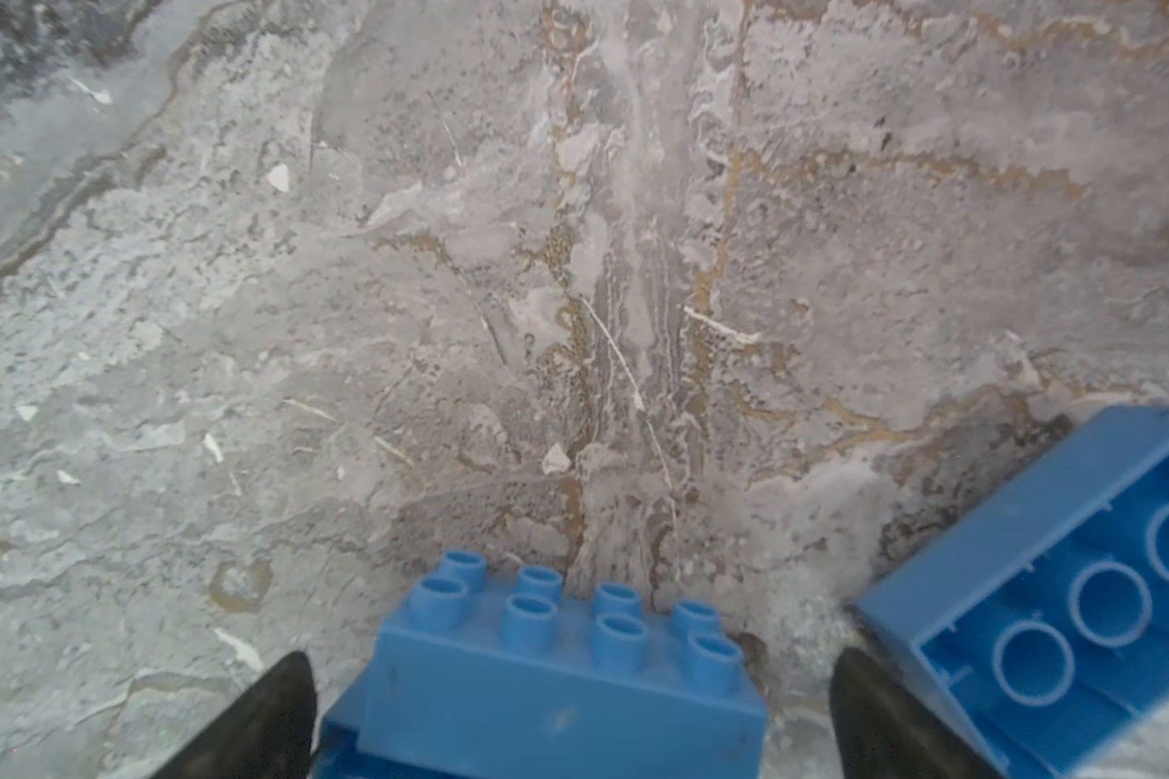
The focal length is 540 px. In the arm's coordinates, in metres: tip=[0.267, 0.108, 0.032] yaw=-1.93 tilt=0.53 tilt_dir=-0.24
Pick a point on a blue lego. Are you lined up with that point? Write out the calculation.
Blue lego: pixel (562, 694)
Going straight down, the gripper lands at: (580, 683)
Error right in the picture ≈ -0.003 m
Error up in the picture ≈ 0.001 m
Picture right, in the arm's axes = (cos(yaw), sin(yaw)) = (cos(-1.93), sin(-1.93)) = (-0.352, -0.936)
Picture up, in the arm's axes = (-sin(yaw), cos(yaw)) = (0.936, -0.352)
Move = error right × picture right + error up × picture up = -0.003 × (-0.352, -0.936) + 0.001 × (0.936, -0.352) = (0.002, 0.002) m
Target = tip + move = (0.267, 0.108) + (0.002, 0.002) = (0.269, 0.110) m
Distance to move = √(0.002² + 0.002²) = 0.003 m
Lined up (within 0.02 m)? 0.003 < 0.02, so yes
